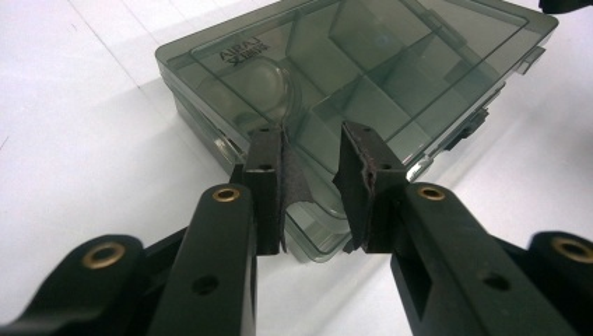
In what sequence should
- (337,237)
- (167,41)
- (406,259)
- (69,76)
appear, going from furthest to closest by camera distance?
(167,41) → (69,76) → (337,237) → (406,259)

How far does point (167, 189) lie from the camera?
0.172 metres

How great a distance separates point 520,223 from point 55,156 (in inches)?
12.06

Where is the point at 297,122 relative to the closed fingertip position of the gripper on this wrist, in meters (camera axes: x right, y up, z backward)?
(-0.005, 0.020, -0.054)

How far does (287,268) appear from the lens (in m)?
0.169

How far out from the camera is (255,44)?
0.579ft

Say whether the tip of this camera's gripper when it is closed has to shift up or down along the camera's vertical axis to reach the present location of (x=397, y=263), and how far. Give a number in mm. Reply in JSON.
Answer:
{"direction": "down", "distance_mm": 30}

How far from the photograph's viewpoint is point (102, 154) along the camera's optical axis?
17.2 centimetres

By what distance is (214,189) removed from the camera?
0.260 feet

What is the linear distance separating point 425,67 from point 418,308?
182 mm

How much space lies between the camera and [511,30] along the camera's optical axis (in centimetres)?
22.9

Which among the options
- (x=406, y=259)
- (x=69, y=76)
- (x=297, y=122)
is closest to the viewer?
(x=406, y=259)

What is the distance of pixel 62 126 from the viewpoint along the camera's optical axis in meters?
0.173

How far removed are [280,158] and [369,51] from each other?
14.5 centimetres

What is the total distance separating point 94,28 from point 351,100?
18.2 cm

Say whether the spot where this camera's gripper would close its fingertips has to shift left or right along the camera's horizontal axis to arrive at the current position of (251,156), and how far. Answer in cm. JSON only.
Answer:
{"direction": "left", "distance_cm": 1.8}

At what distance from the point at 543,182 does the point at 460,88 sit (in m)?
0.121

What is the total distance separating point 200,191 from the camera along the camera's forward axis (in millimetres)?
176

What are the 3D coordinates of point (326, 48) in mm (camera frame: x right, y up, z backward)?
(19, 78, -196)

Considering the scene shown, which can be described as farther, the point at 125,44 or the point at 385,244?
the point at 125,44

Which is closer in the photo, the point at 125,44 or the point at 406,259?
the point at 406,259

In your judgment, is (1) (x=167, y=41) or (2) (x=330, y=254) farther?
(1) (x=167, y=41)

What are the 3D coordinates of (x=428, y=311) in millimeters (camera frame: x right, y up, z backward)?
(27, -29, -62)

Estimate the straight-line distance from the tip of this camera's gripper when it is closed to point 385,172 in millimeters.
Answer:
33

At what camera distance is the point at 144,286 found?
0.197ft

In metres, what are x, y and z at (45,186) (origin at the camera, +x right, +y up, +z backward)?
(-0.132, -0.010, -0.158)

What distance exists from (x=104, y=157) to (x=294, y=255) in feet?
0.399
